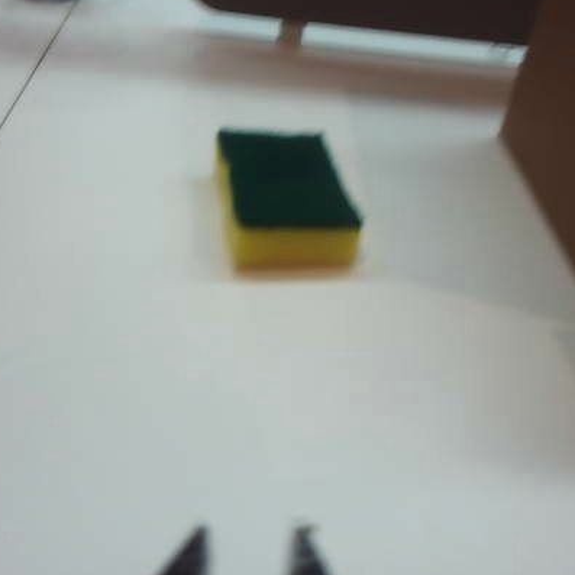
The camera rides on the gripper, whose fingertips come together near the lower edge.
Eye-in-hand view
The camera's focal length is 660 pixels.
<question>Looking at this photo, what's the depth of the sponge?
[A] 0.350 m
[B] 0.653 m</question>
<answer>A</answer>
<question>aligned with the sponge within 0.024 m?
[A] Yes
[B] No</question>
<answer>B</answer>
